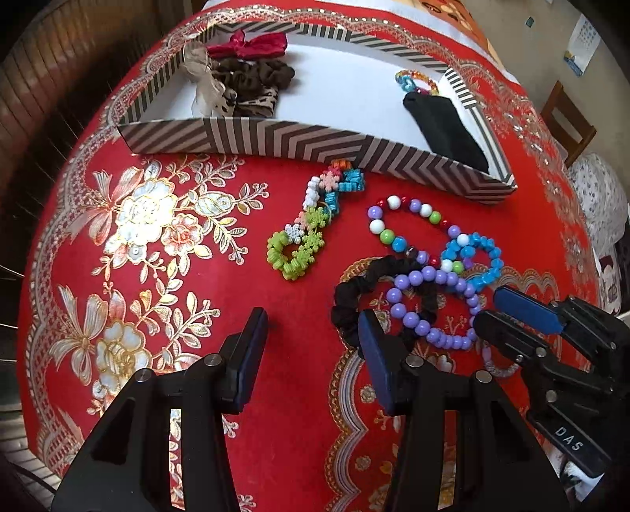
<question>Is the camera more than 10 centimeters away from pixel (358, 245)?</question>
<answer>Yes</answer>
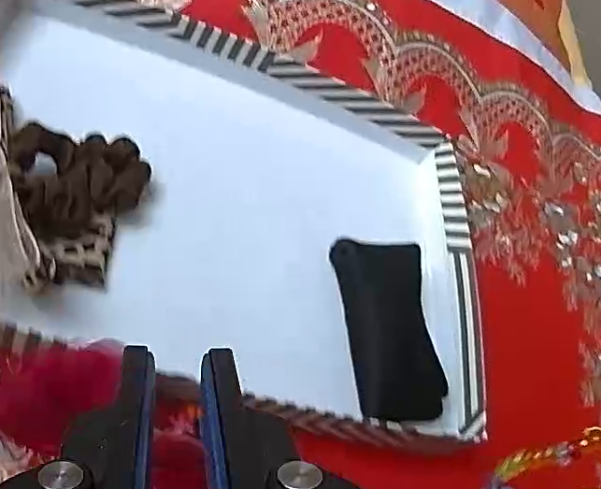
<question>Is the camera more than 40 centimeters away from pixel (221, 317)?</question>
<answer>No</answer>
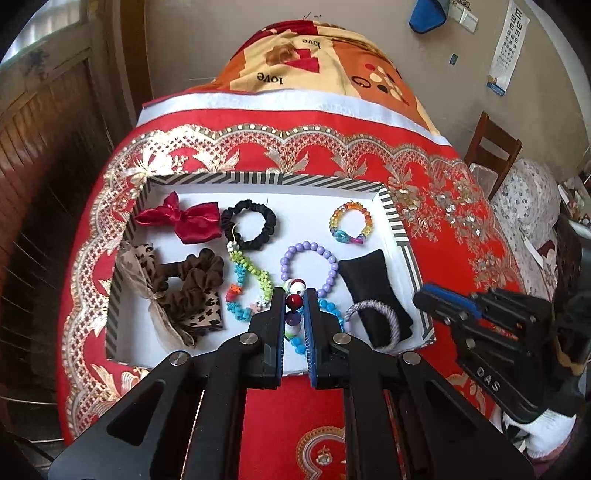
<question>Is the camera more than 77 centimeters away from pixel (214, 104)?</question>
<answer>No</answer>
